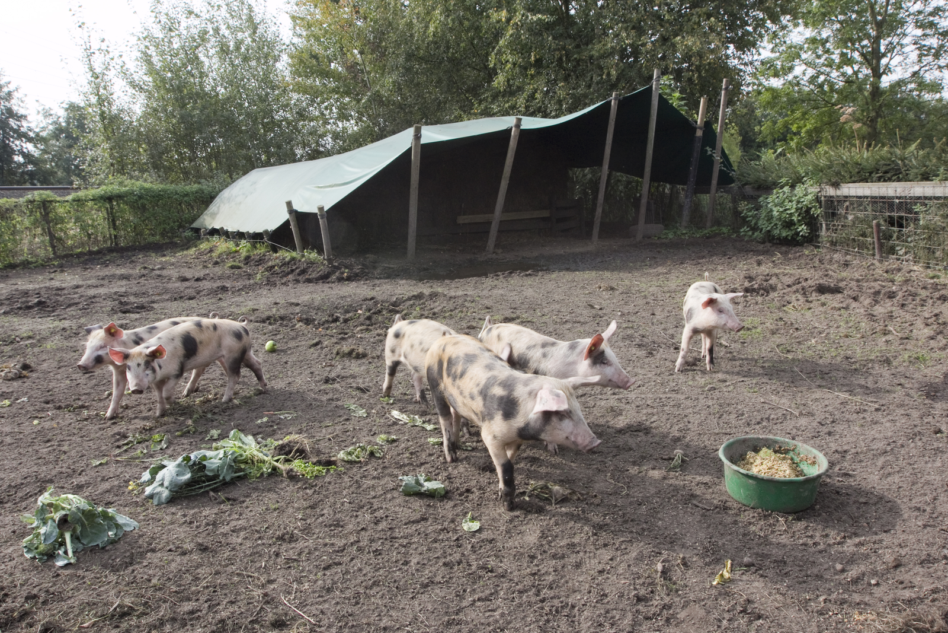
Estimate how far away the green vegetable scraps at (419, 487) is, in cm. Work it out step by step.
Endpoints: (402, 484), (445, 488)
Real size ≈ 27.1 cm
Apparent size = √((445 − 402)² + (488 − 484)²) = 43 px
Focal length ≈ 600 px
Depth = focal length × real size / apparent size = 600 × 27.1 / 43 = 378.1 cm
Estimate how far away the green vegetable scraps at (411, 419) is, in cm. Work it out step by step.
Endpoints: (390, 414), (438, 426)
Real size ≈ 40.1 cm
Apparent size = √((438 − 390)² + (426 − 414)²) = 49 px
Depth = focal length × real size / apparent size = 600 × 40.1 / 49 = 491.0 cm
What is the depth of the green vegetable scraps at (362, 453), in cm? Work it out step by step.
Endpoints: (337, 457), (381, 447)
Real size ≈ 31.7 cm
Apparent size = √((381 − 337)² + (457 − 447)²) = 45 px
Depth = focal length × real size / apparent size = 600 × 31.7 / 45 = 422.7 cm
